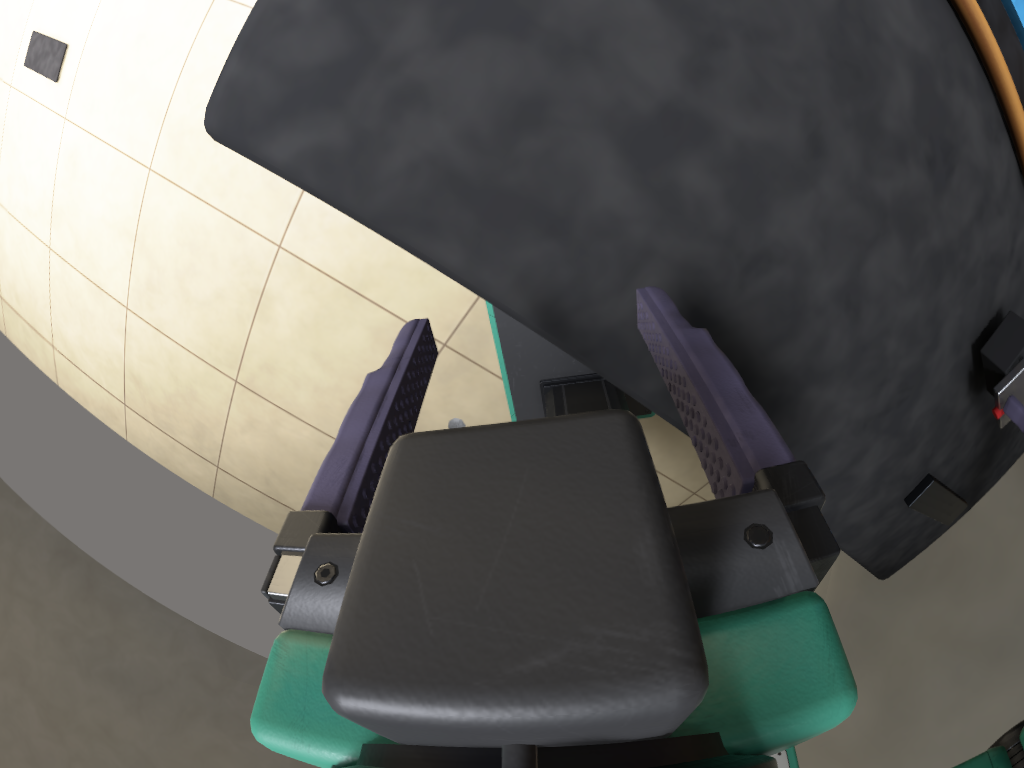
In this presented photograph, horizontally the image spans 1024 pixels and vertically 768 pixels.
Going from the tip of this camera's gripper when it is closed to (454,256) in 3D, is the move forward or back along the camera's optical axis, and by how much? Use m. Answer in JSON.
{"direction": "forward", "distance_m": 0.075}

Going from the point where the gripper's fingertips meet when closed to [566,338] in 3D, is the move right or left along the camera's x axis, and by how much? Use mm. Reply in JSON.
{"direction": "right", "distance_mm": 26}

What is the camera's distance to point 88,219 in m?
0.991

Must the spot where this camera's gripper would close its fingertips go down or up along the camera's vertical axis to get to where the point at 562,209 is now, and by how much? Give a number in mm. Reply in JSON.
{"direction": "up", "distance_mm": 72}

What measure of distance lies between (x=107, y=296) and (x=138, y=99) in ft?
2.671

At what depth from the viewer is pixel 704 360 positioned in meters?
0.109

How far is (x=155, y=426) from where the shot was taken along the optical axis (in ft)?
5.120

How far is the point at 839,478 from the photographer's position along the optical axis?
348mm

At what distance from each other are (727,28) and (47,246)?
2.359 m

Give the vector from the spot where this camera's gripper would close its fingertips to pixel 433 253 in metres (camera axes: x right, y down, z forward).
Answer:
(-0.055, -0.052, 0.075)

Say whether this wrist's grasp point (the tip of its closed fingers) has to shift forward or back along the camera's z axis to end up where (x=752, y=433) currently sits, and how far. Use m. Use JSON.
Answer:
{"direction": "back", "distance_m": 0.083}

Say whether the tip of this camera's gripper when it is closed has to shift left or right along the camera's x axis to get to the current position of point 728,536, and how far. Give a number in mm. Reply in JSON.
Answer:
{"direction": "right", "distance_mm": 23}

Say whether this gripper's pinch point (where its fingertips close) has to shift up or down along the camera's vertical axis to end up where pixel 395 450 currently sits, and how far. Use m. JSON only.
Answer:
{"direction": "down", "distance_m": 0.033}

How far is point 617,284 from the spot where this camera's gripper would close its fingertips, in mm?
104

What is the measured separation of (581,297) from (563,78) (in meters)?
0.128

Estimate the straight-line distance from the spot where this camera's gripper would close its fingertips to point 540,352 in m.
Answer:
0.870

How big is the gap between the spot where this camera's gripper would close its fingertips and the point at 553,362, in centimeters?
88.6

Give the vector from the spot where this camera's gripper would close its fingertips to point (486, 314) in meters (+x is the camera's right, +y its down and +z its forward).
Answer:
(-0.083, -0.178, 1.077)

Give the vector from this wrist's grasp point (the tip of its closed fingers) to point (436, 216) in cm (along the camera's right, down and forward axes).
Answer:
(-5.1, -7.0, 6.1)

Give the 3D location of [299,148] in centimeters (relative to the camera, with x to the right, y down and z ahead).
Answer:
(-12.2, -13.5, 20.1)
